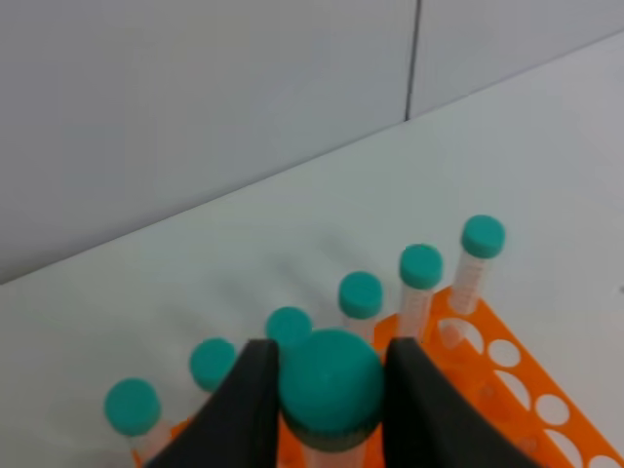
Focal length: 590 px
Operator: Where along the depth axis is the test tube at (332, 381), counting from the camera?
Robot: ~111 mm
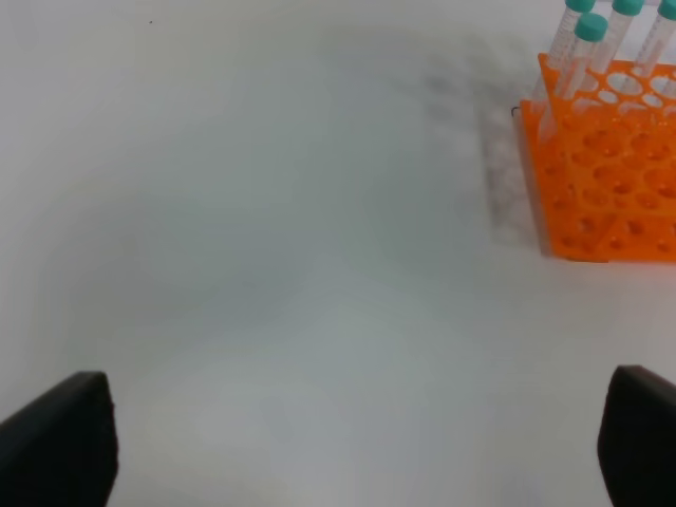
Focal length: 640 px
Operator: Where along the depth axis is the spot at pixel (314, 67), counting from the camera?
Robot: ~587 mm
